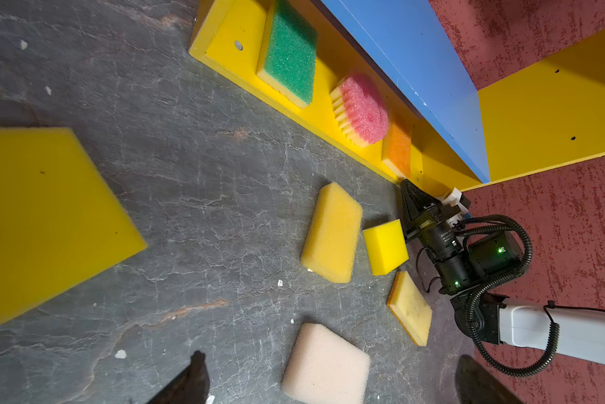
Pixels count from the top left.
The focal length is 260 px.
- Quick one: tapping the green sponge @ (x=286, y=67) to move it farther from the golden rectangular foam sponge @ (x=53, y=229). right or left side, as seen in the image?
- Left
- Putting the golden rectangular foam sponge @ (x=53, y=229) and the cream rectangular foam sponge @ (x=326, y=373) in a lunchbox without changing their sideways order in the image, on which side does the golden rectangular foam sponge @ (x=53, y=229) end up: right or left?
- Left
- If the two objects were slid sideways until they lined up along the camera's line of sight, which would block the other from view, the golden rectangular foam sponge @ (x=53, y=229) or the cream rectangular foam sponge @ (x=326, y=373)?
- The golden rectangular foam sponge
